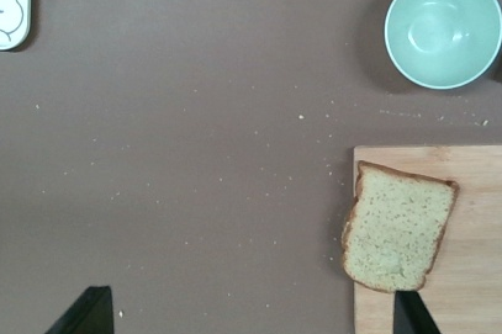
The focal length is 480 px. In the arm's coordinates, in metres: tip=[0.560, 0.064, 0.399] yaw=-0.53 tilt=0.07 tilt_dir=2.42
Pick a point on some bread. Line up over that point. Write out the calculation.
Bread: pixel (397, 221)
Where the gripper would land: (300, 143)
Offset right in the image ≈ 0.109 m
Offset up in the image ≈ -0.083 m
Image right, in the arm's axes = (cos(yaw), sin(yaw)) = (cos(-0.53), sin(-0.53)) = (0.863, -0.506)
Image up, in the arm's axes = (-sin(yaw), cos(yaw)) = (0.506, 0.863)
Move = offset right × image right + offset up × image up = 0.109 × (0.863, -0.506) + (-0.083) × (0.506, 0.863) = (0.052, -0.127) m
Goal = tip + move = (0.560, 0.064) + (0.052, -0.127) = (0.612, -0.063) m
Length of the move = √(0.052² + (-0.127)²) = 0.137 m
Lined up to begin with (within 0.02 m)? 0.137 ≥ 0.02, so no
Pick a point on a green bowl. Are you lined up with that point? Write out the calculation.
Green bowl: pixel (443, 21)
Where the gripper would land: (300, 143)
Offset right in the image ≈ 0.156 m
Offset up in the image ≈ 0.137 m
Image right, in the arm's axes = (cos(yaw), sin(yaw)) = (cos(-0.53), sin(-0.53)) = (0.863, -0.506)
Image up, in the arm's axes = (-sin(yaw), cos(yaw)) = (0.506, 0.863)
Move = offset right × image right + offset up × image up = 0.156 × (0.863, -0.506) + 0.137 × (0.506, 0.863) = (0.204, 0.039) m
Goal = tip + move = (0.560, 0.064) + (0.204, 0.039) = (0.764, 0.103) m
Length of the move = √(0.204² + 0.039²) = 0.208 m
Lined up (within 0.02 m)? 0.208 ≥ 0.02, so no
